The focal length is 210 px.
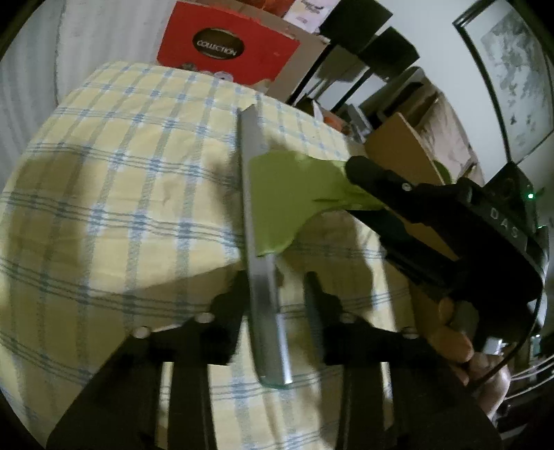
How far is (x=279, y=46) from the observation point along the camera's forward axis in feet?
1.15

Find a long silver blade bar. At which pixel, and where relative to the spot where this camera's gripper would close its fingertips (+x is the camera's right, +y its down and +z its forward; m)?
(268,323), offset (-0.004, 0.021, -0.021)

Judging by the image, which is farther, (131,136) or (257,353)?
(131,136)

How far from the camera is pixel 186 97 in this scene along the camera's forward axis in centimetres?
17.3

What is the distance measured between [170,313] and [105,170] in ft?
0.34

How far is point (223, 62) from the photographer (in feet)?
1.22

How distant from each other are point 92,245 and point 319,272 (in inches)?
6.14

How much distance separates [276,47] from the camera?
1.158 feet

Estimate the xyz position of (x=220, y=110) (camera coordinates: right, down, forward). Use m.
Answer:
(-0.055, -0.112, 0.187)

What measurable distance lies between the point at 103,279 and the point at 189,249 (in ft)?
0.18

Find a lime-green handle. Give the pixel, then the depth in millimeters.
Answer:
(287, 194), 130 millimeters

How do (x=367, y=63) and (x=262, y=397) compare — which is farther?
(x=367, y=63)

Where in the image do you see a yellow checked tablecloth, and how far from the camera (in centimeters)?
[121, 207], 10.5 centimeters

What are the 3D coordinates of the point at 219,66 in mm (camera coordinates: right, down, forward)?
(-128, -359, 381)

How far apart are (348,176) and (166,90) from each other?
0.19 m

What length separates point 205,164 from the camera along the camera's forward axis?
0.15 meters

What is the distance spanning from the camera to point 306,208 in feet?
0.40

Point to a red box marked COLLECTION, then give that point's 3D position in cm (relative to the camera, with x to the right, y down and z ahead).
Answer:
(225, 52), at (-11.0, -37.6, 34.9)

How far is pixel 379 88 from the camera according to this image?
0.84 m

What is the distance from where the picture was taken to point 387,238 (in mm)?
139

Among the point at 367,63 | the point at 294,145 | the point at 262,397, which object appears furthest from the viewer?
the point at 367,63
